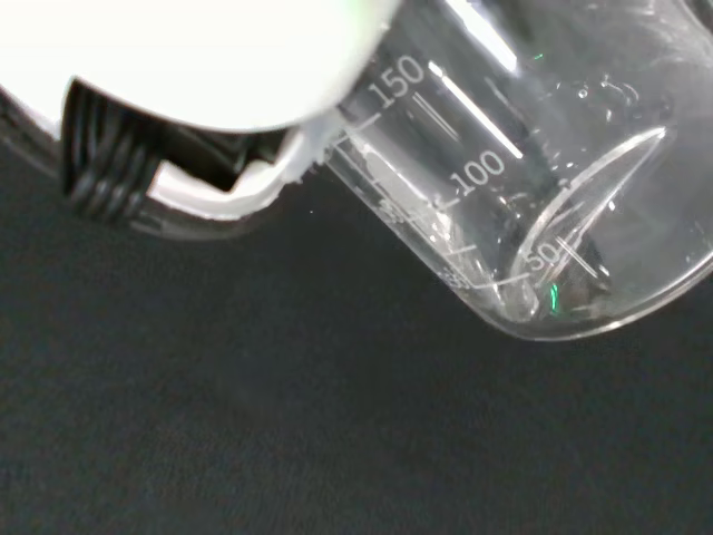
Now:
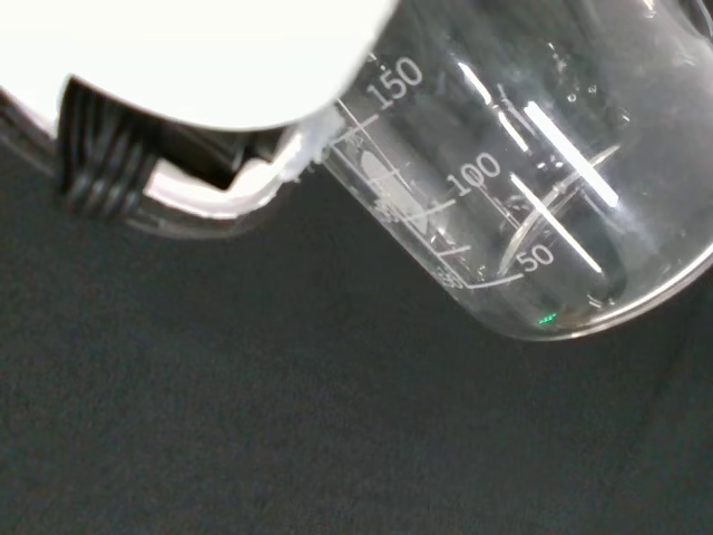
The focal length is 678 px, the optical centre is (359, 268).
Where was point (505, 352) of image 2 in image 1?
[563, 466]
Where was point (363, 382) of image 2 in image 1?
[389, 487]
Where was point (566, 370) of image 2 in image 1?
[642, 496]
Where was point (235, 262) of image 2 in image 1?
[253, 340]
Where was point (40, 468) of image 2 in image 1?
out of view
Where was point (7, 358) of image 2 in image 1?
[14, 426]
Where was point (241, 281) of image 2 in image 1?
[258, 360]
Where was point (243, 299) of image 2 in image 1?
[259, 380]
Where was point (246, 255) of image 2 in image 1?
[265, 333]
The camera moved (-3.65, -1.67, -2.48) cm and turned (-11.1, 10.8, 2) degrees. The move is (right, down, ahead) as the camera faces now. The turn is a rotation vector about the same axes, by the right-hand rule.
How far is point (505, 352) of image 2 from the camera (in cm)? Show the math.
In image 1: (563, 466)
Lens distortion: small
With the camera's turn undone = (563, 466) rotated by (11.1, -10.8, -2) degrees = (429, 320)
Shift in x = 429 − 505 = -76 px
Pixels from centre = 429 − 359 = 70 px
Depth = (focal length × move right − pixels from centre × move ahead) ÷ shift = (678 × (-3.65) − 70 × (-2.48)) ÷ (-76) = (-2474.7 − (-173.6)) ÷ (-76) = -2301.1 ÷ (-76) = 30.3 cm
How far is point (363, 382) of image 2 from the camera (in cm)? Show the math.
In image 1: (389, 487)
Lens distortion: small
With the camera's turn undone = (389, 487) rotated by (11.1, -10.8, -2) degrees = (267, 351)
Shift in x = 267 − 363 = -96 px
Pixels from centre = 267 − 359 = -92 px
Depth = (focal length × move right − pixels from centre × move ahead) ÷ shift = (678 × (-3.65) − (-92) × (-2.48)) ÷ (-96) = (-2474.7 − 228.16) ÷ (-96) = -2702.86 ÷ (-96) = 28.2 cm
